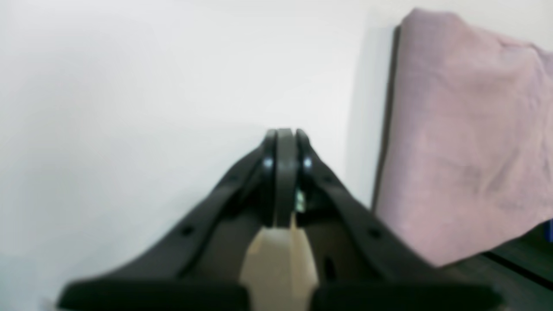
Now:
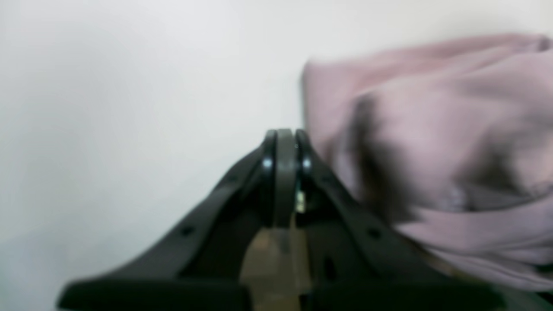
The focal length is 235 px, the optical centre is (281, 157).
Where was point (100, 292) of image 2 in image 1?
on the gripper
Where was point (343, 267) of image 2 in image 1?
on the gripper
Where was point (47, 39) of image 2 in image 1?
out of view
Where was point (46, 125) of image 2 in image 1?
out of view
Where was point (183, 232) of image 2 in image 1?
on the gripper
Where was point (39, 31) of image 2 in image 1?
out of view
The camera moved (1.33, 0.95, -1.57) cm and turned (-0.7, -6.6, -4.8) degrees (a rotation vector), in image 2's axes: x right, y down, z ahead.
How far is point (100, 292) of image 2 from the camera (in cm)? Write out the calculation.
Match in image 1: it moves with the camera, so can't triangulate
Depth by eye ≈ 3.9 cm
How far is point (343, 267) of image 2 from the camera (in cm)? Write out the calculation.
Match in image 1: it moves with the camera, so can't triangulate
Depth by eye ≈ 6.8 cm
